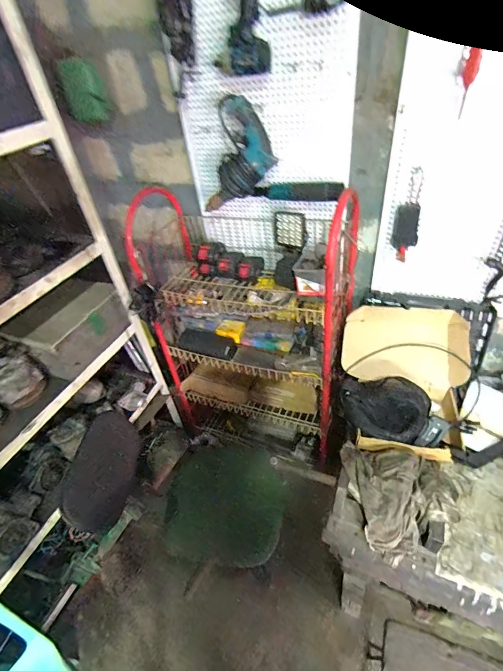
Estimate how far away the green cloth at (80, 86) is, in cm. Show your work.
Endpoints: (70, 56), (96, 124)
Physical size ~ 21.8 cm
Size in pixels = sqrt((96 - 70)**2 + (124 - 56)**2) = 73 px
Focal length ~ 350 px
Depth = focal length * physical size / size in pixels = 350 * 21.8 / 73 = 104.5 cm
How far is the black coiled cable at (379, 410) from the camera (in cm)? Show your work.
Endpoints: (340, 404), (431, 404)
Physical size ~ 26.2 cm
Size in pixels = 431 - 340 = 91 px
Depth = focal length * physical size / size in pixels = 350 * 26.2 / 91 = 100.8 cm
